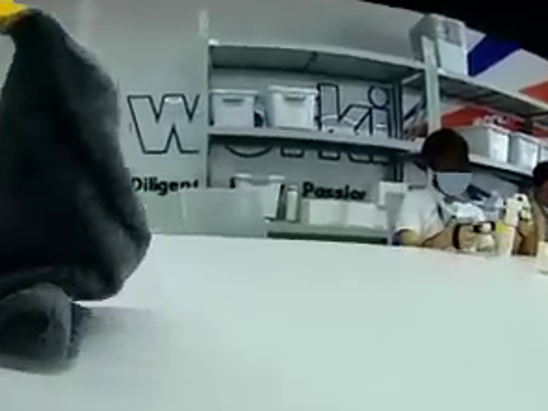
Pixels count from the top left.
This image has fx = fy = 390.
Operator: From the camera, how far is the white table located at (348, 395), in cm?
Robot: 29.7 cm.
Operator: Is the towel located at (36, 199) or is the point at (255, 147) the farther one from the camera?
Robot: The point at (255, 147) is the more distant one.
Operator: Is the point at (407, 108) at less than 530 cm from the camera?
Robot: yes
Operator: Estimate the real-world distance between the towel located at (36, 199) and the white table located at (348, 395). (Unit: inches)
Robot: Close to 12.8 in.
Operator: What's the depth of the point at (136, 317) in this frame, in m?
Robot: That's 0.442 m.
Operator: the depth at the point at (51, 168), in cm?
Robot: Around 30.7 cm.
